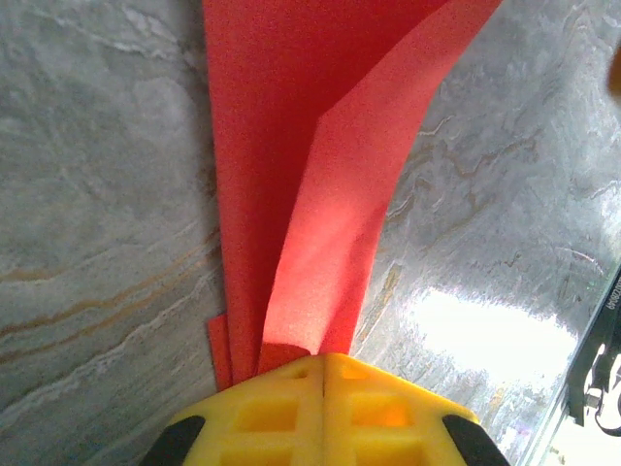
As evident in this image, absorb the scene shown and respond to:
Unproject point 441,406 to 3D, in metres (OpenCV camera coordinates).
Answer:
(0.022, 0.030, 0.066)

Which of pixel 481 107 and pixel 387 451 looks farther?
pixel 481 107

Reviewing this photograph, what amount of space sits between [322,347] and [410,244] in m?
0.041

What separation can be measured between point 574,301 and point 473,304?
15.4 centimetres

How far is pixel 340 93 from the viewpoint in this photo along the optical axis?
0.077 metres

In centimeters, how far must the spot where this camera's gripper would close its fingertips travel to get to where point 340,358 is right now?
1.1

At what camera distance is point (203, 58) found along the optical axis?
0.062 m

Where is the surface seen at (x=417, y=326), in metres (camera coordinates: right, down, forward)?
(0.033, 0.030, 0.123)

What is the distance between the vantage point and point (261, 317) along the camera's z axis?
3.02 inches

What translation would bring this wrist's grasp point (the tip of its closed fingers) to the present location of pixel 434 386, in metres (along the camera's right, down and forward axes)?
(0.043, 0.021, 0.047)

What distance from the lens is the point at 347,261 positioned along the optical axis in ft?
0.295

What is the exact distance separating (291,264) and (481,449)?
0.045m

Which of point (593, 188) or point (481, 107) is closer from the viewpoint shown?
point (481, 107)

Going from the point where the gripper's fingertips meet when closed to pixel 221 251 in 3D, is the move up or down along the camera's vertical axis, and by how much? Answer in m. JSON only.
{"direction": "up", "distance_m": 0.032}

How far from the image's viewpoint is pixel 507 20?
0.125 meters

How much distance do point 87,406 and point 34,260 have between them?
0.025 m

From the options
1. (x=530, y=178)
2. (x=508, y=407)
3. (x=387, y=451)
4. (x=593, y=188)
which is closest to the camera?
(x=387, y=451)

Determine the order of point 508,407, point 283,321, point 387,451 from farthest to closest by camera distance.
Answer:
point 508,407, point 283,321, point 387,451

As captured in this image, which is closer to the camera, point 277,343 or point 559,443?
point 277,343

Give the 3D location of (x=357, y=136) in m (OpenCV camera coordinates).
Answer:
(0.009, -0.021, 0.083)

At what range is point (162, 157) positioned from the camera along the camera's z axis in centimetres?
6.1

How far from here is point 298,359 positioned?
0.282ft

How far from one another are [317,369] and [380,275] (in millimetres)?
35

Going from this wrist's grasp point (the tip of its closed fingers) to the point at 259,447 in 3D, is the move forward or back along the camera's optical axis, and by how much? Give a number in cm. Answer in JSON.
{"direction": "back", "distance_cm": 3.5}

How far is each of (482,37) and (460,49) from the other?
0.017 metres

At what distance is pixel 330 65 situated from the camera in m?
0.074

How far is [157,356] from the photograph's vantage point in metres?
0.067
